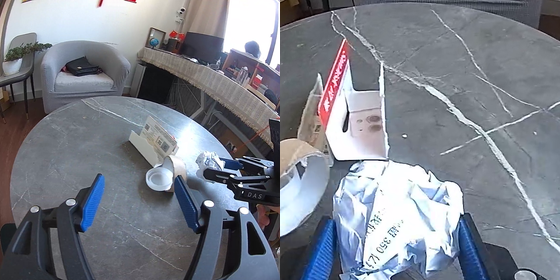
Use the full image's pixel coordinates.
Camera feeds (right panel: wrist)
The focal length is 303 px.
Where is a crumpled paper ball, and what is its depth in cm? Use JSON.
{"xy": [395, 218], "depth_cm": 10.6}
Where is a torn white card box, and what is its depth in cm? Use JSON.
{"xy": [358, 117], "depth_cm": 21.5}
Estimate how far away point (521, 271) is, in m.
0.079
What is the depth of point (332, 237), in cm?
11.1
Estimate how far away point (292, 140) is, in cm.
16.1
